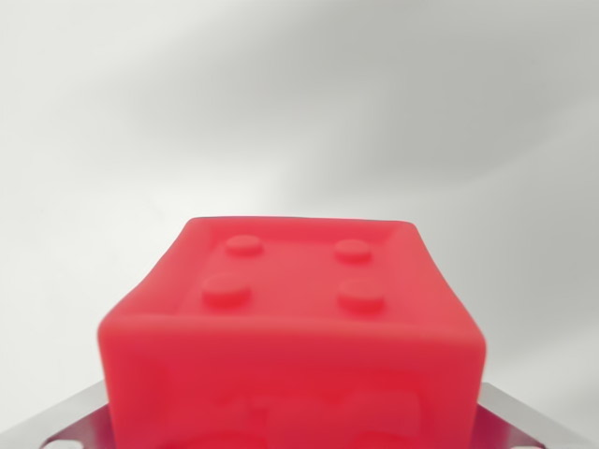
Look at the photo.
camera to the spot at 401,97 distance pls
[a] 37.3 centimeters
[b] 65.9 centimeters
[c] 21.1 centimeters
[c] 21.1 centimeters
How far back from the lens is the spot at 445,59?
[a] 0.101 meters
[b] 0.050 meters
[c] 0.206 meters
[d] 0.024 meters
[c] 0.206 meters
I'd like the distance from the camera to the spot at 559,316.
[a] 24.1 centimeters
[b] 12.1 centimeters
[a] 24.1 centimeters
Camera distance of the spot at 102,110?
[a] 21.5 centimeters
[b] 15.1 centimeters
[a] 21.5 centimeters
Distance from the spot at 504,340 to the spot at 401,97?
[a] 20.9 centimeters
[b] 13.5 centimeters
[b] 13.5 centimeters
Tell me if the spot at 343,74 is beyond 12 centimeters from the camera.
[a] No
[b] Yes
[b] Yes
